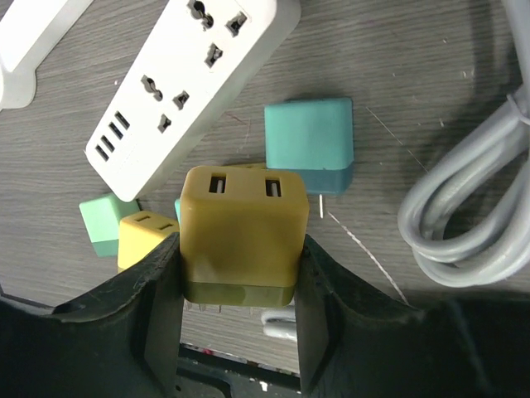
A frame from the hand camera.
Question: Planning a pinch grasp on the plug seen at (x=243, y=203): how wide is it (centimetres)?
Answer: 3.8 centimetres

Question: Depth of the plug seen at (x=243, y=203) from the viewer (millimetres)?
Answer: 107 millimetres

